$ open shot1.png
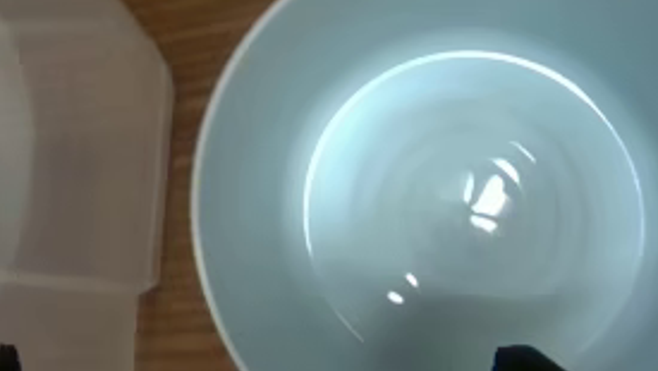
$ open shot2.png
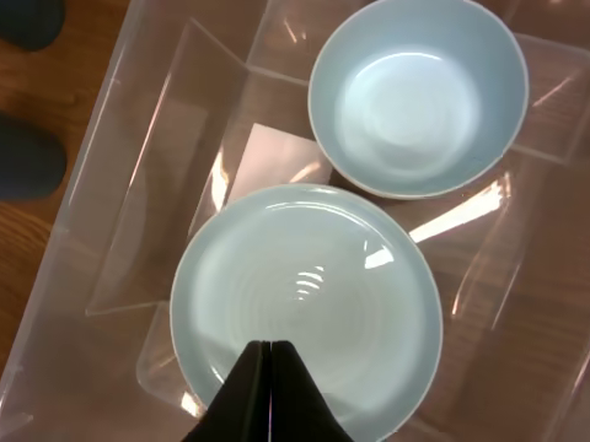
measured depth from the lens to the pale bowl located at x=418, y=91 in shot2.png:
265 mm.
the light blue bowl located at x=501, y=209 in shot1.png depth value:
206 mm.
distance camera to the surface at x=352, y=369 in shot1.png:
198 mm.
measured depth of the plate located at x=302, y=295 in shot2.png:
290 mm.
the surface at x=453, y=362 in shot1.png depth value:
204 mm.
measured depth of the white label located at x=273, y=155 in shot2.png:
316 mm.
